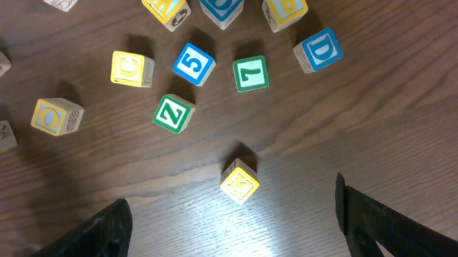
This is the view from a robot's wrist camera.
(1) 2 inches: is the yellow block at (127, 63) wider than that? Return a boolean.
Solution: false
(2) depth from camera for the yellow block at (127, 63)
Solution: 22.0 centimeters
